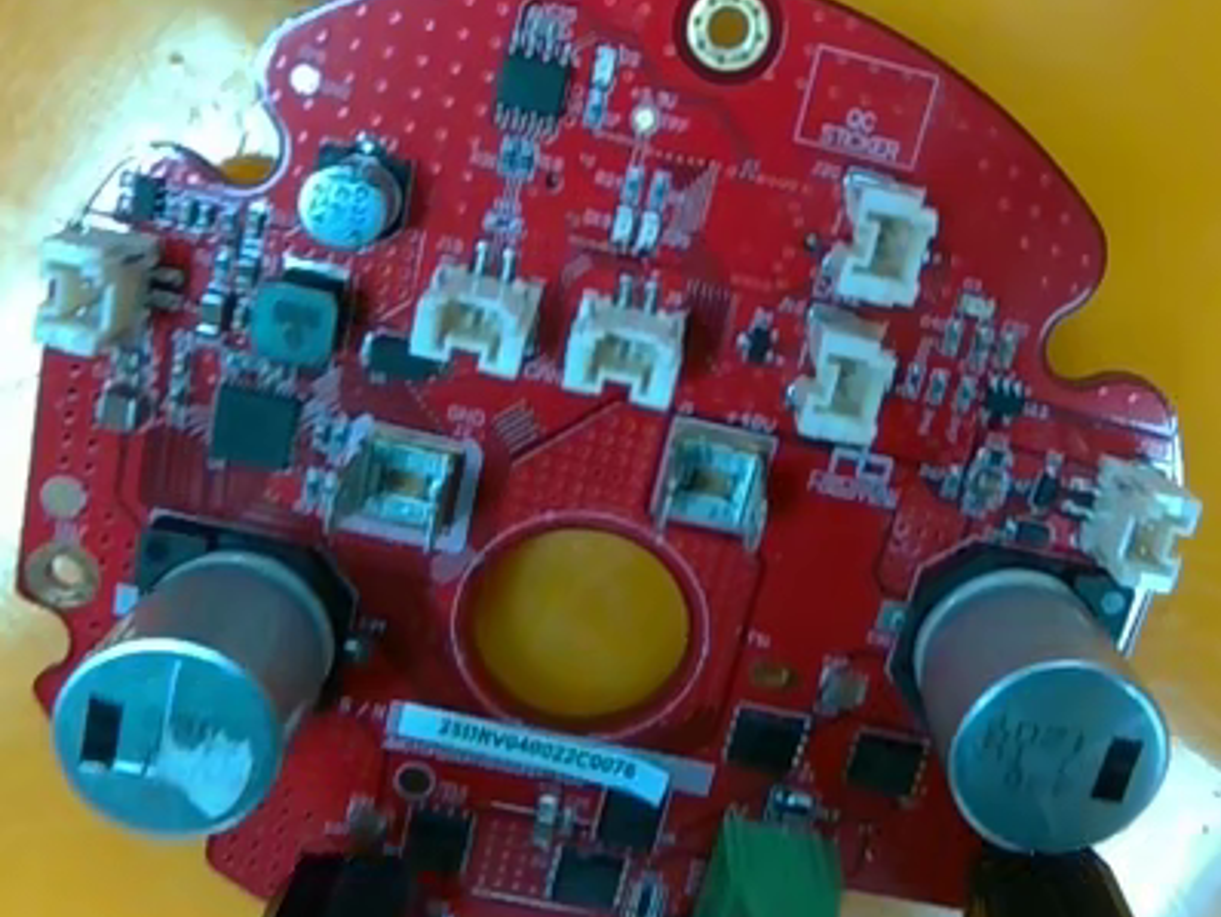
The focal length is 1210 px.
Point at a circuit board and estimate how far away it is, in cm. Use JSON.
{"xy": [636, 253], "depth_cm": 8.8}
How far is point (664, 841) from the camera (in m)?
0.099
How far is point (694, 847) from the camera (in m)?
0.099
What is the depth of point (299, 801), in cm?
9.8
